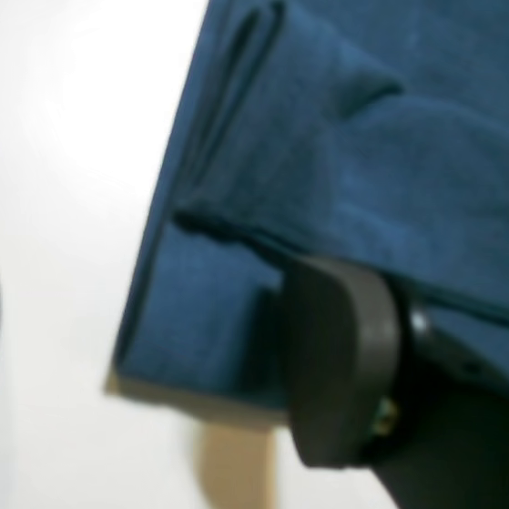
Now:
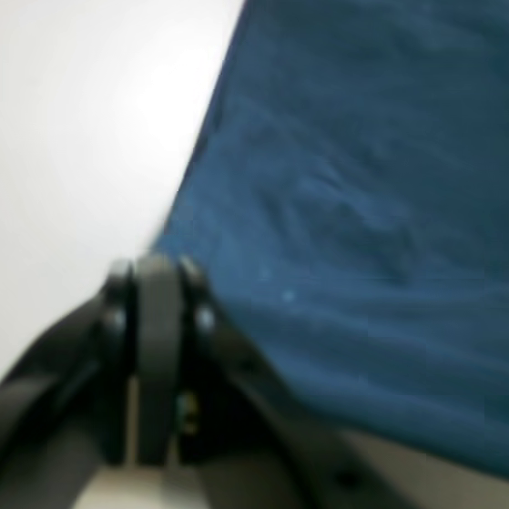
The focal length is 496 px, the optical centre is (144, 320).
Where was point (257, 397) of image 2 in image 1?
on the gripper
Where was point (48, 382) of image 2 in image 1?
on the gripper
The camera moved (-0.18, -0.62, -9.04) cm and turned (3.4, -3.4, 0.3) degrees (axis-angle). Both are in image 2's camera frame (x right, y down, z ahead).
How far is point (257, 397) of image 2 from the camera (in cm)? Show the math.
Match in image 1: it moves with the camera, so can't triangulate
Depth ≈ 8.0 cm
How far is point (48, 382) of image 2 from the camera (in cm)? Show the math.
Match in image 1: it moves with the camera, so can't triangulate
Depth ≈ 8.3 cm
